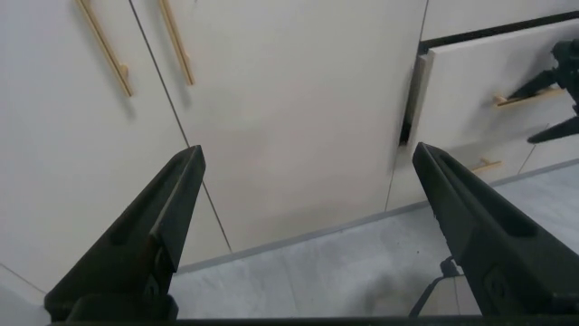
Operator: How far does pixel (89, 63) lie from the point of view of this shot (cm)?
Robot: Around 31.7cm.
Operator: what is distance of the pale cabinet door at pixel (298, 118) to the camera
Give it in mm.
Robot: The camera is 412mm from the pale cabinet door at pixel (298, 118).
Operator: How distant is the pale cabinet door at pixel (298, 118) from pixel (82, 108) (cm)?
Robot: About 26.6cm, straight-line.
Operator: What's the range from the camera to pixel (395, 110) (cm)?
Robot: The camera is 43.8cm from pixel (395, 110).
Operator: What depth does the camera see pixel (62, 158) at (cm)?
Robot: The depth is 37.8cm.
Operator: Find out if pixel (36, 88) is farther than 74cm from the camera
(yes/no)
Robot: no
